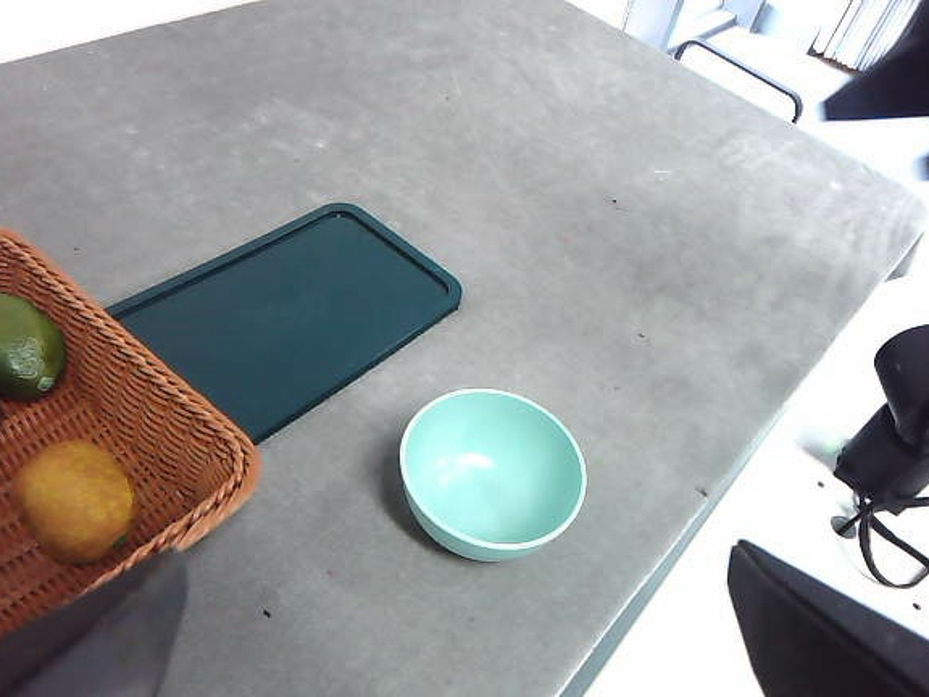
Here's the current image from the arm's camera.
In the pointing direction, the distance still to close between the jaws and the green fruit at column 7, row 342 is 32 cm.
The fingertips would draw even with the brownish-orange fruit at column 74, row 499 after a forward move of 24 cm.
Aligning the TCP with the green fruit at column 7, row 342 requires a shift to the left.
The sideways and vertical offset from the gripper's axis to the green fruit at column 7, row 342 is 28 cm left and 6 cm down.
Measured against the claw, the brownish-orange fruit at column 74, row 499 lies left.
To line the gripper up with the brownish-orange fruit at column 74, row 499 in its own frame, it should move 21 cm left and 12 cm down.
